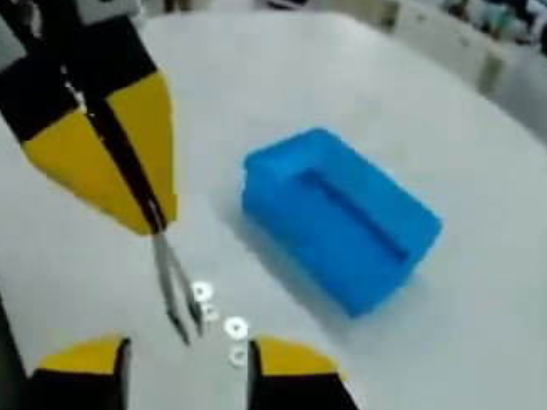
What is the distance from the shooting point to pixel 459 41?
7.111 ft

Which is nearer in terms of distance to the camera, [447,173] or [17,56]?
[17,56]

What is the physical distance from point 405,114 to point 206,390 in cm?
56.3

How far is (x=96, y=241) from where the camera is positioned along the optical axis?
0.268 m

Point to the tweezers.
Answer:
[168,278]

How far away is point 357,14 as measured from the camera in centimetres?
339.1

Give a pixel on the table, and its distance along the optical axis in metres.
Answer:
(432, 375), 0.265 metres

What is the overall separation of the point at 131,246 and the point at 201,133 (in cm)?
18.5

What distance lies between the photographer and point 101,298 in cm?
23.6

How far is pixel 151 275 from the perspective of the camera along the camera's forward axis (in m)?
0.265

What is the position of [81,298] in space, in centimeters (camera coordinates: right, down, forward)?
(-13.8, 7.4, 23.0)

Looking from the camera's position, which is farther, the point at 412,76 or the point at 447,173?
the point at 412,76

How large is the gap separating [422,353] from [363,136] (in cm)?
32.3

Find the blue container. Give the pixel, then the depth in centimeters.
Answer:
(342, 218), 36.5 centimeters

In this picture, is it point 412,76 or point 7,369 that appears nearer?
point 7,369

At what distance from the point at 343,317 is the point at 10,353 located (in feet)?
0.872

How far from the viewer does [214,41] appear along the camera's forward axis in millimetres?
645

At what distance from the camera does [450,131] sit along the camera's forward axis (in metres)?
0.619

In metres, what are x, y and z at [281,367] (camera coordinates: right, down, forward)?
(0.004, 0.045, 0.093)

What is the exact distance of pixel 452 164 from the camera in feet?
1.724
